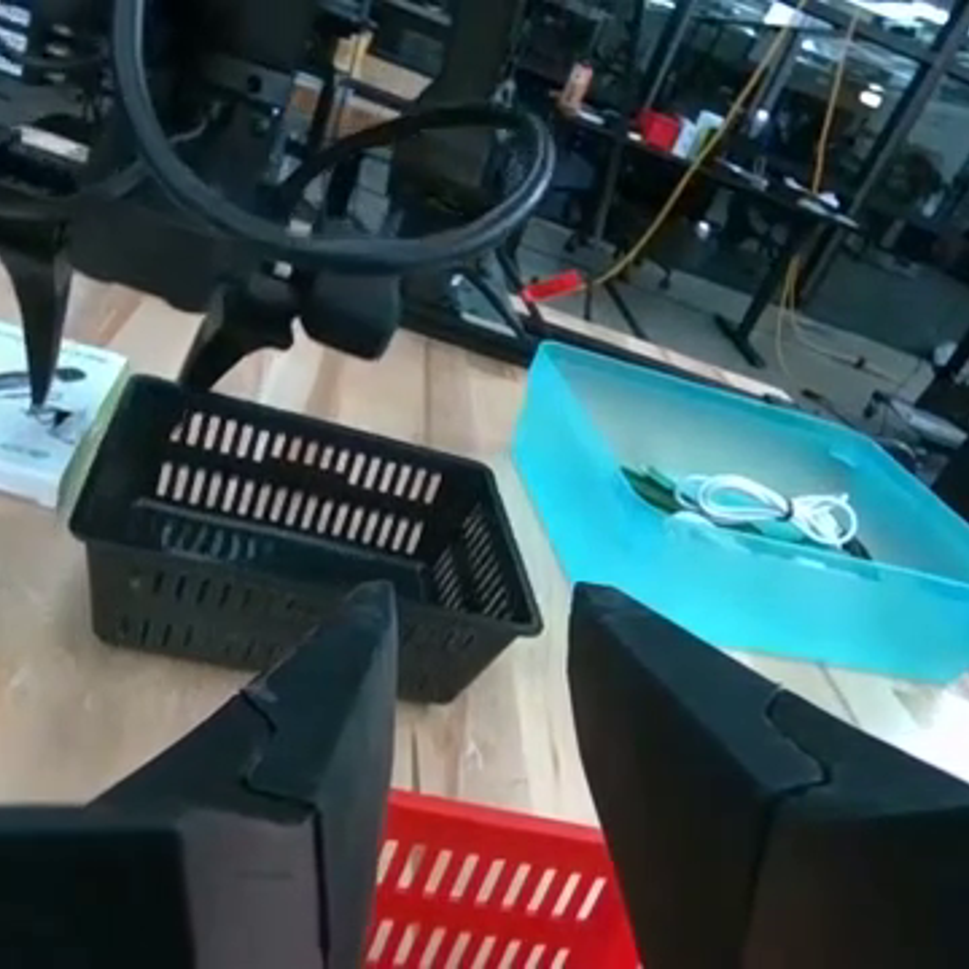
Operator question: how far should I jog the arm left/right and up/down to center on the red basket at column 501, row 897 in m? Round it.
right 0.01 meters, then down 0.12 meters
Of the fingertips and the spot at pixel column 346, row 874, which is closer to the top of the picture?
the fingertips
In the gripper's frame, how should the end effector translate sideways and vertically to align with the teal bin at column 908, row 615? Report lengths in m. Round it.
right 0.23 meters, then down 0.16 meters
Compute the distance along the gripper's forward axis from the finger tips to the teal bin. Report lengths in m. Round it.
0.29 meters
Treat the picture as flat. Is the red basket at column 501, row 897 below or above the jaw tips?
below
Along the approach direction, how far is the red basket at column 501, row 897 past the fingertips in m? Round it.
0.08 meters
